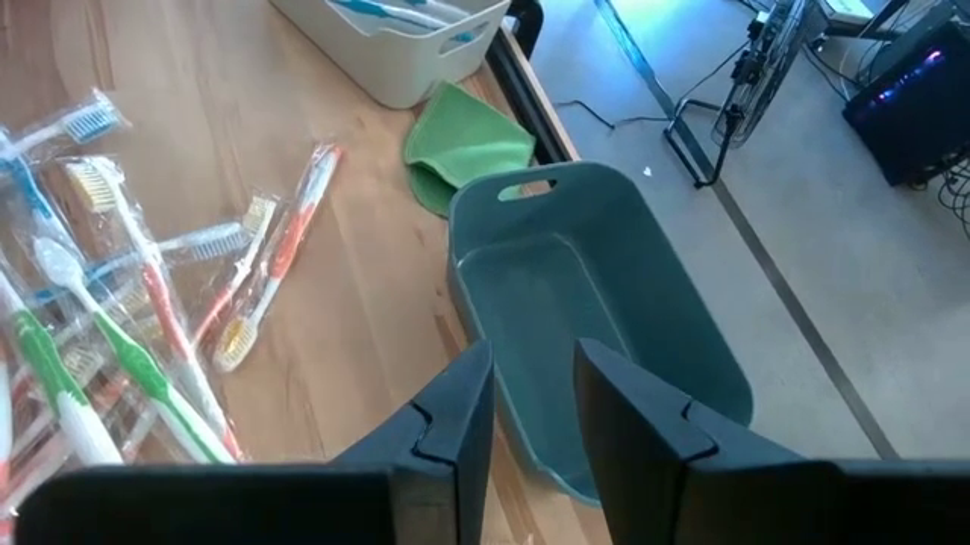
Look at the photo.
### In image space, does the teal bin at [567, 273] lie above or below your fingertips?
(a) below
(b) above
b

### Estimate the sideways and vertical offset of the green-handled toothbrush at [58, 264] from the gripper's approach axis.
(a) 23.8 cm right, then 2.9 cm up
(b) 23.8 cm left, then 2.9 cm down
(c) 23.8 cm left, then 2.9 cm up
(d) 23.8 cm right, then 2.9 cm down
b

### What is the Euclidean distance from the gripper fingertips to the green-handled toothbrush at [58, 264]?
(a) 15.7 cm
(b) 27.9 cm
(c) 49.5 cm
b

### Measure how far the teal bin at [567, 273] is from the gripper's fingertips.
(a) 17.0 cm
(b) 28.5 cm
b

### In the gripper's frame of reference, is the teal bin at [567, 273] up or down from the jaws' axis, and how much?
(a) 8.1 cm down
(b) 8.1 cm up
a

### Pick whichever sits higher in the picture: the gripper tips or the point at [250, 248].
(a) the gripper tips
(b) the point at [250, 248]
b

